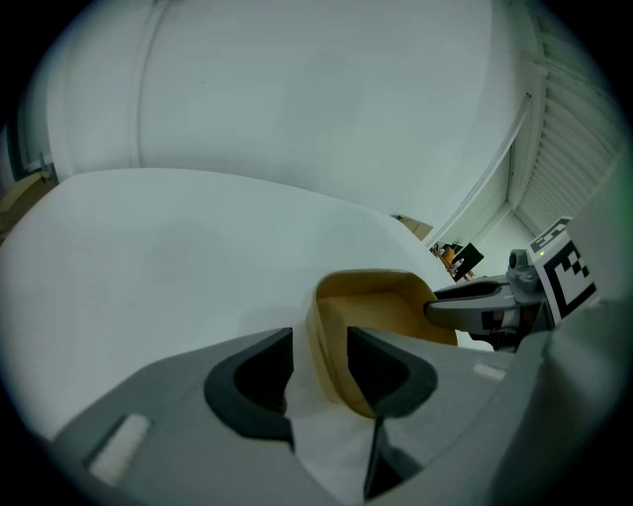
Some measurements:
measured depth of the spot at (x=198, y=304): 113 mm
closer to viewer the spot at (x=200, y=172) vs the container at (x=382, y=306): the container at (x=382, y=306)
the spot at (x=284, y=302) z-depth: 146 mm
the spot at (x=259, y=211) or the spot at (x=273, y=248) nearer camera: the spot at (x=273, y=248)
